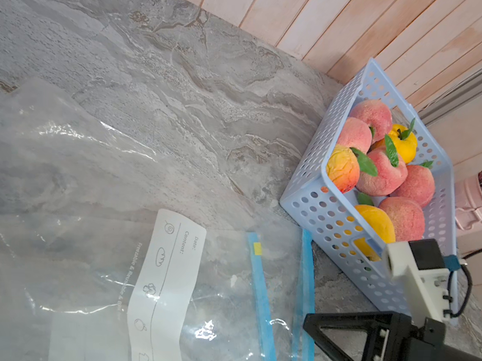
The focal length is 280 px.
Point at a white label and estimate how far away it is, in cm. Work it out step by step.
Position in the image: (166, 279)
Endpoints: (131, 296), (188, 304)
Apparent span = √((188 - 131)² + (304 - 296)²) = 58 px
Physical span ≈ 4.9 cm
Distance from the camera = focal length × physical span / apparent span = 280 × 4.9 / 58 = 23.7 cm
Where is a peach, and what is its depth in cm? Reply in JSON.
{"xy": [406, 215], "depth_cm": 40.6}
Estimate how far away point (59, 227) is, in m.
0.22
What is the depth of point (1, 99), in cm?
22.9
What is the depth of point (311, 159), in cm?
36.5
